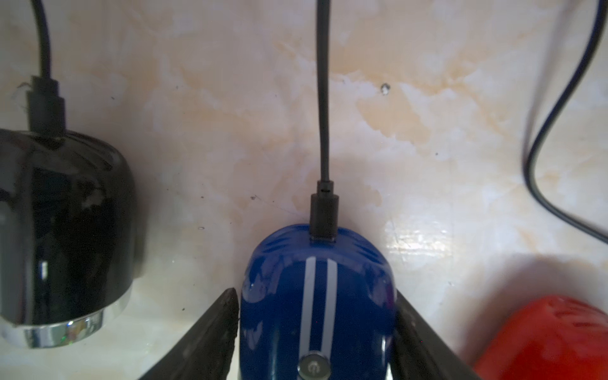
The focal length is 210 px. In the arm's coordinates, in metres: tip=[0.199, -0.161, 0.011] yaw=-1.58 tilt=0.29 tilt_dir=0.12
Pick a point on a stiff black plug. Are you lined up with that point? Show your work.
Stiff black plug: at (324, 214)
Spot straight below the gripper: (306, 303)
Offset right in the picture ≈ 0.007 m
Offset up in the picture ≈ 0.044 m
Picture right, in the arm's axes = (cos(yaw), sin(yaw)) = (cos(-1.58), sin(-1.58)) = (-0.009, -1.000)
Picture up, in the arm's axes = (-sin(yaw), cos(yaw)) = (1.000, -0.009)
Move = offset right × picture right + offset up × picture up = 0.007 × (-0.009, -1.000) + 0.044 × (1.000, -0.009) = (0.044, -0.007) m
Goal = tip + move = (0.199, -0.161) + (0.044, -0.007) = (0.243, -0.168) m
Distance to move = √(0.044² + (-0.007)²) = 0.045 m
Lined up (within 0.02 m)? 0.045 ≥ 0.02, so no
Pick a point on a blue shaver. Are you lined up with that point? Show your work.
Blue shaver: at (279, 316)
Spot straight below the gripper: (306, 303)
Offset right in the picture ≈ -0.007 m
Offset up in the picture ≈ 0.017 m, ignoring height (the point only appears below the landing spot because of the viewpoint)
Picture right, in the arm's axes = (cos(yaw), sin(yaw)) = (cos(-1.58), sin(-1.58)) = (-0.009, -1.000)
Picture up, in the arm's axes = (-sin(yaw), cos(yaw)) = (1.000, -0.009)
Move = offset right × picture right + offset up × picture up = -0.007 × (-0.009, -1.000) + 0.017 × (1.000, -0.009) = (0.017, 0.007) m
Goal = tip + move = (0.199, -0.161) + (0.017, 0.007) = (0.216, -0.154) m
Distance to move = √(0.017² + 0.007²) = 0.018 m
Lined up (within 0.02 m)? 0.018 < 0.02, so yes
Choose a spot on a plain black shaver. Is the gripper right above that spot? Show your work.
Plain black shaver: at (62, 230)
Spot straight below the gripper: (306, 303)
Offset right in the picture ≈ -0.076 m
Offset up in the picture ≈ 0.041 m
Picture right, in the arm's axes = (cos(yaw), sin(yaw)) = (cos(-1.58), sin(-1.58)) = (-0.009, -1.000)
Picture up, in the arm's axes = (-sin(yaw), cos(yaw)) = (1.000, -0.009)
Move = offset right × picture right + offset up × picture up = -0.076 × (-0.009, -1.000) + 0.041 × (1.000, -0.009) = (0.042, 0.076) m
Goal = tip + move = (0.199, -0.161) + (0.042, 0.076) = (0.241, -0.085) m
Distance to move = √(0.042² + 0.076²) = 0.087 m
Lined up (within 0.02 m)? 0.087 ≥ 0.02, so no
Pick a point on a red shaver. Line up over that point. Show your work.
Red shaver: at (546, 338)
Spot straight below the gripper: (306, 303)
Offset right in the picture ≈ 0.088 m
Offset up in the picture ≈ 0.001 m
Picture right, in the arm's axes = (cos(yaw), sin(yaw)) = (cos(-1.58), sin(-1.58)) = (-0.009, -1.000)
Picture up, in the arm's axes = (-sin(yaw), cos(yaw)) = (1.000, -0.009)
Move = offset right × picture right + offset up × picture up = 0.088 × (-0.009, -1.000) + 0.001 × (1.000, -0.009) = (0.000, -0.088) m
Goal = tip + move = (0.199, -0.161) + (0.000, -0.088) = (0.199, -0.249) m
Distance to move = √(0.000² + (-0.088)²) = 0.088 m
Lined up before the move (within 0.02 m)? 0.088 ≥ 0.02, so no
